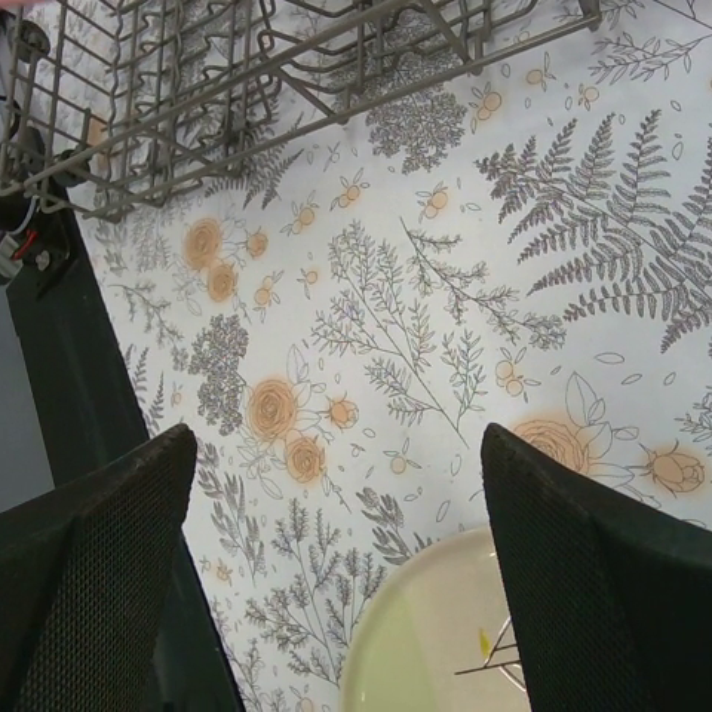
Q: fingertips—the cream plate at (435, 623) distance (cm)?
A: about 18.1 cm
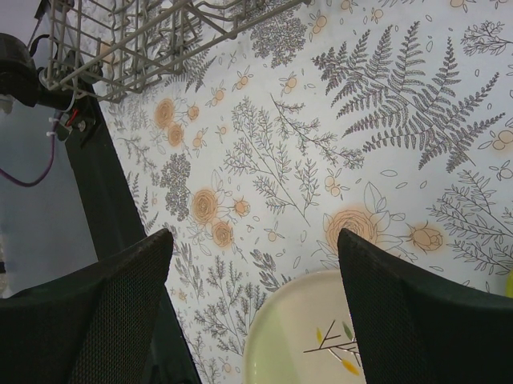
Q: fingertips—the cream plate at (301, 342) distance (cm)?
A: about 16.7 cm
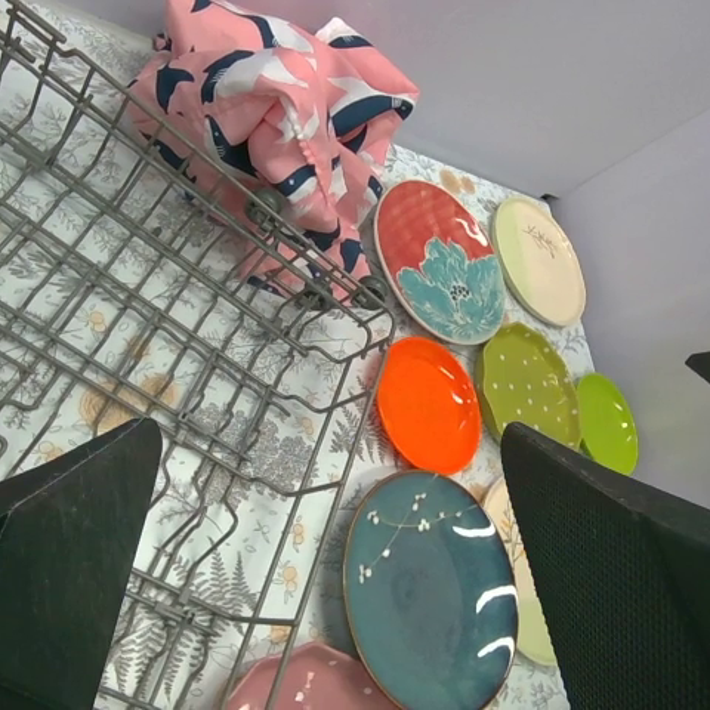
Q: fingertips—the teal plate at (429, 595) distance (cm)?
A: about 44.7 cm
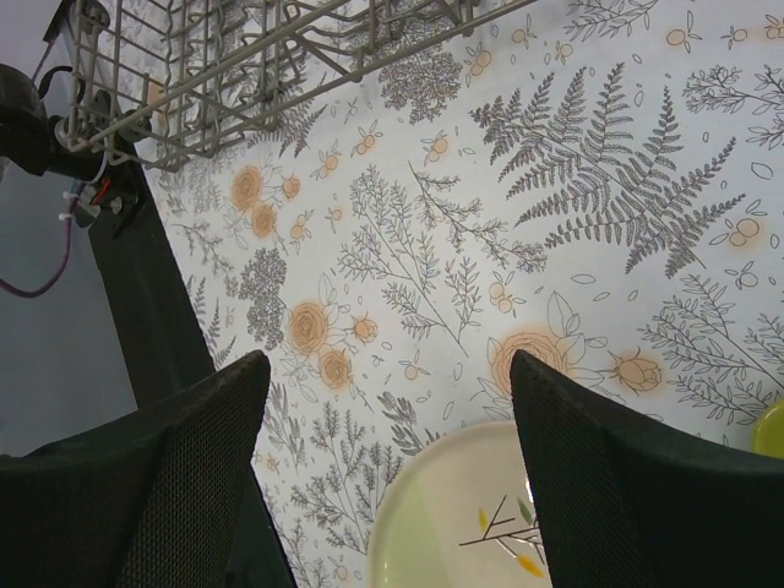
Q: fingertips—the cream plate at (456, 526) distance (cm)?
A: about 17.4 cm
